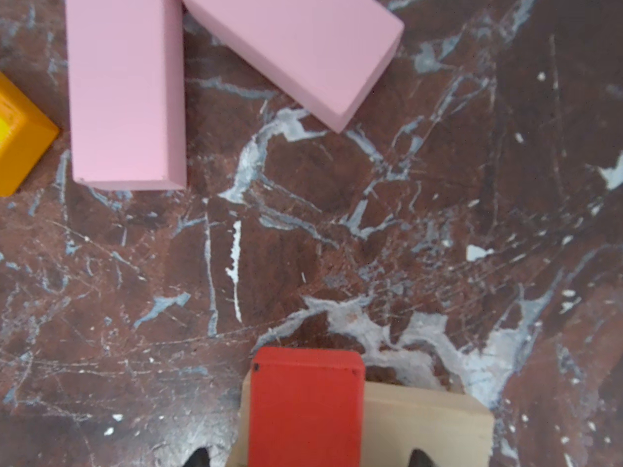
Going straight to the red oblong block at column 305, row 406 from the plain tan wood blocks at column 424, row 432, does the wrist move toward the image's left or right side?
left
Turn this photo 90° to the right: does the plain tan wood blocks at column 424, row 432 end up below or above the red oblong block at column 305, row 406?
below
